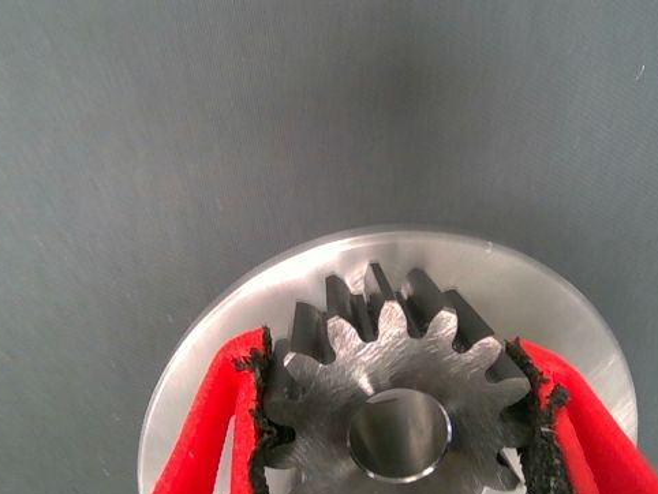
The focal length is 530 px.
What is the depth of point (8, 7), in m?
0.11
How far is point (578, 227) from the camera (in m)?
0.14
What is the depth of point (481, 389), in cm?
8.1
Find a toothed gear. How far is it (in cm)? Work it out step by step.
Position in the image: (430, 347)
Edge pixels: (270, 389), (520, 425)
Size in pixels = √((520 - 270)² + (425 - 389)²) = 253 px
True size ≈ 3.9 cm
Depth = focal length · true size / size in pixels = 530 · 3.9 / 253 = 8.2 cm
